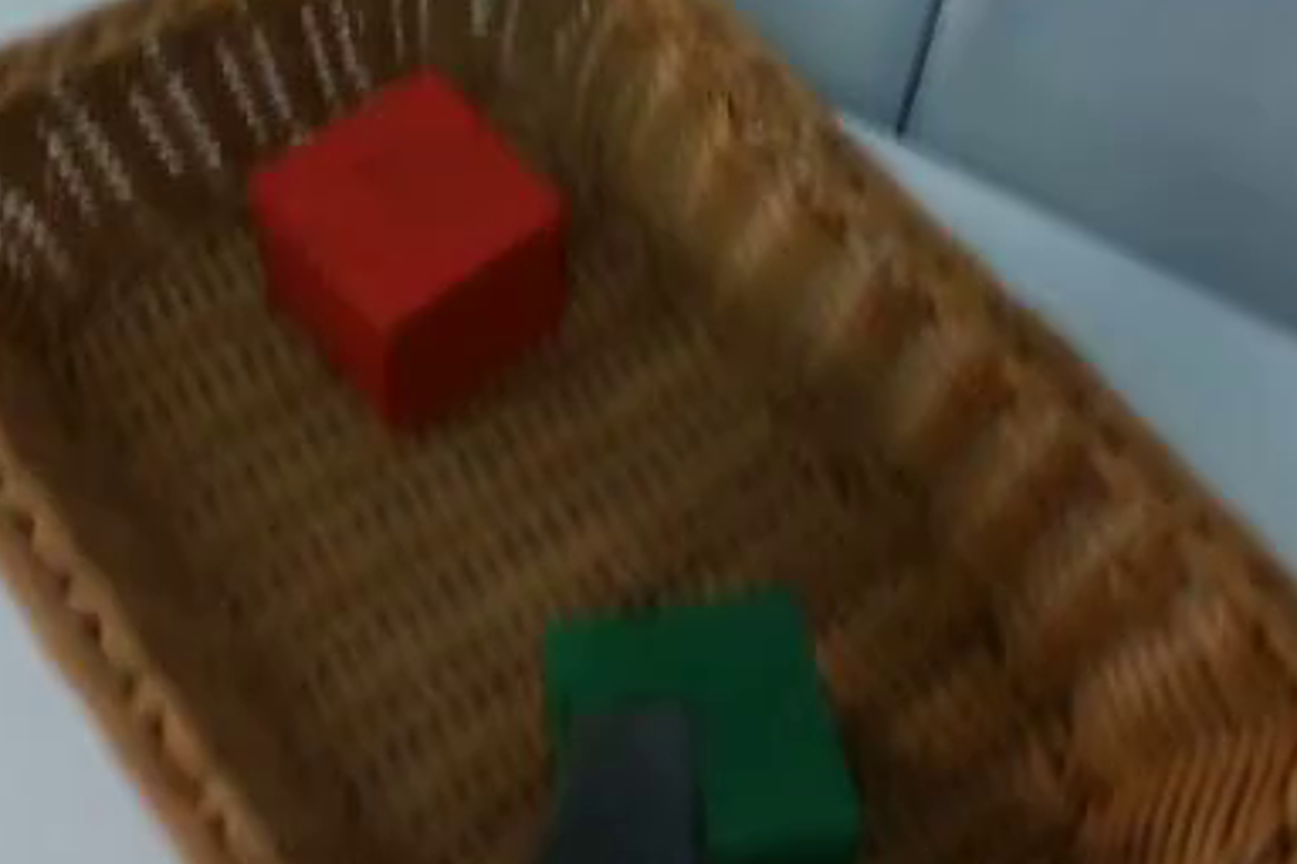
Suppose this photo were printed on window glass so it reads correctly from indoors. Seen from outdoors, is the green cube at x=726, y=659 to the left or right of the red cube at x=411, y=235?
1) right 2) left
2
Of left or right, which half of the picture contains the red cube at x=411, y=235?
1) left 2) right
1
